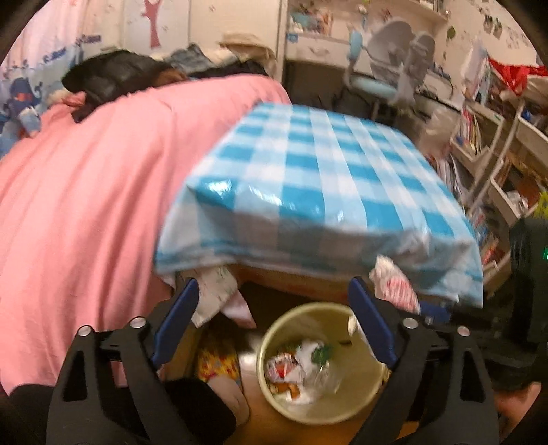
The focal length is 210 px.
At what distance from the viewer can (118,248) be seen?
0.189m

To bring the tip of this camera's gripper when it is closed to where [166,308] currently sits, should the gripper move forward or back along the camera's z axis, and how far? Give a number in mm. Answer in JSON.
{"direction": "back", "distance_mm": 52}

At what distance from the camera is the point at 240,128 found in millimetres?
428

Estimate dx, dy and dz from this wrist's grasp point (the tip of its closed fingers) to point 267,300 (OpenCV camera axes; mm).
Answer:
(-15, 177, 419)

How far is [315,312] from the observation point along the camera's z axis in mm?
357

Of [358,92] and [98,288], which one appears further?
[358,92]

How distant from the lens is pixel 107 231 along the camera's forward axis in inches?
7.23

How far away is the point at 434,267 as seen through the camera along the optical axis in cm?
25.3

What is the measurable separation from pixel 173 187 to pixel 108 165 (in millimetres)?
110

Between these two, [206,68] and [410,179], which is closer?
[410,179]

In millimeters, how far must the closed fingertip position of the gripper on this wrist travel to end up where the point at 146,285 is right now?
169

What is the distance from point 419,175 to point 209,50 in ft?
3.929

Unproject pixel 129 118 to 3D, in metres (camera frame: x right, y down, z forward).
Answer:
(-0.324, -0.235, 0.354)

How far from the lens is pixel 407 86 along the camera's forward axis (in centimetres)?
70.7

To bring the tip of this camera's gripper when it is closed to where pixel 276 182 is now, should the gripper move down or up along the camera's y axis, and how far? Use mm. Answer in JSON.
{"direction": "up", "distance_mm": 88}

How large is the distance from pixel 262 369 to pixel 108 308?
229 millimetres

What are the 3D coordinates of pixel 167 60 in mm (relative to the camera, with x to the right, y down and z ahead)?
(-596, -915, 814)

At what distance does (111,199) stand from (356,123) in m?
0.632

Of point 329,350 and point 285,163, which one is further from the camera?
point 329,350

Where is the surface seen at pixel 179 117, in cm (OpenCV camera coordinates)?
(-19.0, -21.4, 35.9)

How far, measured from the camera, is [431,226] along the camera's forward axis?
0.248 metres

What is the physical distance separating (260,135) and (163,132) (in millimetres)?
193

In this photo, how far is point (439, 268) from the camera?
25.2 cm

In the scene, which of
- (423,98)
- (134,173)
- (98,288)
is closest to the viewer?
(98,288)

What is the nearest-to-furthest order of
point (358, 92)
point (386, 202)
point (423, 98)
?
point (386, 202)
point (423, 98)
point (358, 92)

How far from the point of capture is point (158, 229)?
9.30 inches

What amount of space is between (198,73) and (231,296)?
1.029 meters
